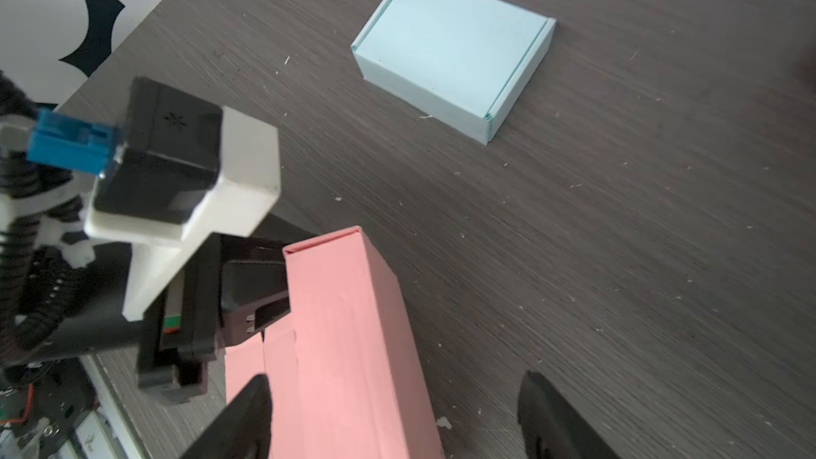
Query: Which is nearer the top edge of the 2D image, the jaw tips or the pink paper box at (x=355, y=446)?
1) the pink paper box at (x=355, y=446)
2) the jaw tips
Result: 2
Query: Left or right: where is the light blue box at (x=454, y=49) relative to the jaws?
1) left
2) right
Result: 2
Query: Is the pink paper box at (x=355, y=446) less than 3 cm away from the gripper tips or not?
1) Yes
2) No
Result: 2
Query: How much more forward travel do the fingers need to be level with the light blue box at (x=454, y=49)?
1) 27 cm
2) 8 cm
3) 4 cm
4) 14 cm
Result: 1
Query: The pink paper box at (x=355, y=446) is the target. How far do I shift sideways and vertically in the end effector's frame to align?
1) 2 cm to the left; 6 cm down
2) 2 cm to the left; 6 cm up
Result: 1
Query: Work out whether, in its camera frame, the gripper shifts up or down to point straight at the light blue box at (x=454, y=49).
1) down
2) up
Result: 2
